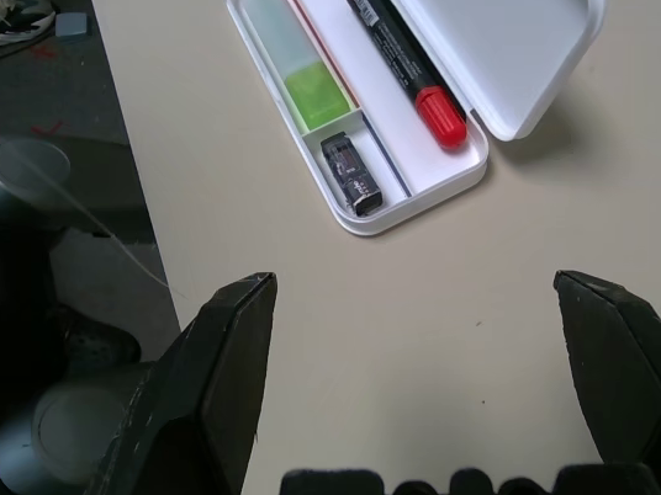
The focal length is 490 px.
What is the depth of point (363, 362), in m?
0.227
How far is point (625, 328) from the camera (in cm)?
9.2
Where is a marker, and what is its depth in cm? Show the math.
Location: (408, 62)
Opposite edges: (392, 71), (422, 52)
Apparent size = sqrt((422 - 392)**2 + (71 - 52)**2) = 36 px
Actual size ~ 1.9 cm
Depth = focal length * actual size / apparent size = 490 * 1.9 / 36 = 25.9 cm
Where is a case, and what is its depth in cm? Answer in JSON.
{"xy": [504, 33], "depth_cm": 23.0}
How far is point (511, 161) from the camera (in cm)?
25.9
